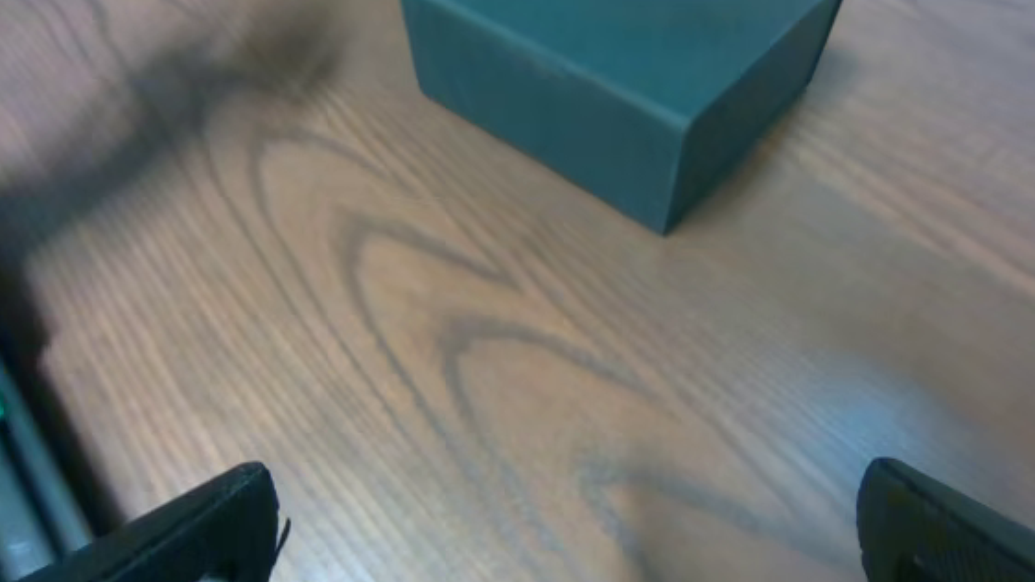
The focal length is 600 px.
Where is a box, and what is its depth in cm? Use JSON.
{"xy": [627, 65], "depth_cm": 29.5}
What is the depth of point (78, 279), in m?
0.33
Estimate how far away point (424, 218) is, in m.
0.35
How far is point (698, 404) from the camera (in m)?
0.28
